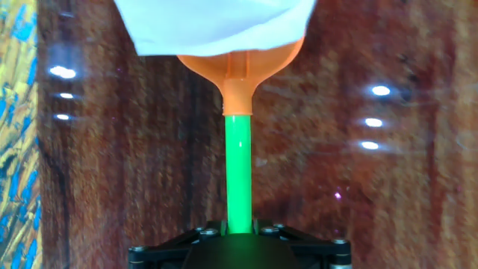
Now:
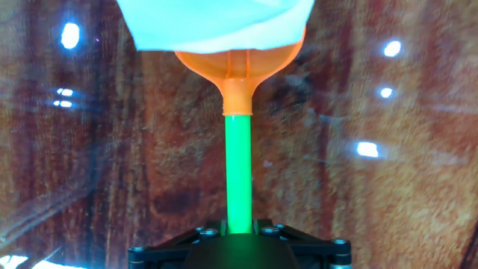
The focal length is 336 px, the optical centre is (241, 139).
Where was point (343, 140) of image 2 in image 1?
[453, 135]
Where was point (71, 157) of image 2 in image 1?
[166, 175]
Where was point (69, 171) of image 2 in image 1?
[163, 190]
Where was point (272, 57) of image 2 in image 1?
moved
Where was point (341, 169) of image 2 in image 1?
[451, 166]
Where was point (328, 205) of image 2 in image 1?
[439, 204]
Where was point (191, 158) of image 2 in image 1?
[294, 166]
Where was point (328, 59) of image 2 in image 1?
[435, 55]
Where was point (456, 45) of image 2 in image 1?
out of view
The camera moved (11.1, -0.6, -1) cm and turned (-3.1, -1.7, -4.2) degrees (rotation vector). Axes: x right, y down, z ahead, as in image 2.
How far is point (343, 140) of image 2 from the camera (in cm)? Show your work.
In image 1: (453, 135)
Lens distortion: small
Corrected for the turn = (453, 135) rotated by (3.1, 1.7, 4.2) degrees = (468, 133)
Disparity in x = 468 − 343 = 125 px
Pixels from centre = 468 − 241 = 227 px
Depth = (focal length × move right − pixels from centre × move ahead) ÷ disparity = (336 × 11.1 − 227 × (-1)) ÷ 125 = (3729.6 − (-227)) ÷ 125 = 3956.6 ÷ 125 = 31.7 cm
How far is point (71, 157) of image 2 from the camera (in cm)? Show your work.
In image 1: (166, 175)
Lens distortion: small
Corrected for the turn = (166, 175) rotated by (3.1, 1.7, 4.2) degrees = (175, 151)
Disparity in x = 175 − 71 = 104 px
Pixels from centre = 175 − 241 = -66 px
Depth = (focal length × move right − pixels from centre × move ahead) ÷ disparity = (336 × 11.1 − (-66) × (-1)) ÷ 104 = (3729.6 − 66) ÷ 104 = 3663.6 ÷ 104 = 35.2 cm
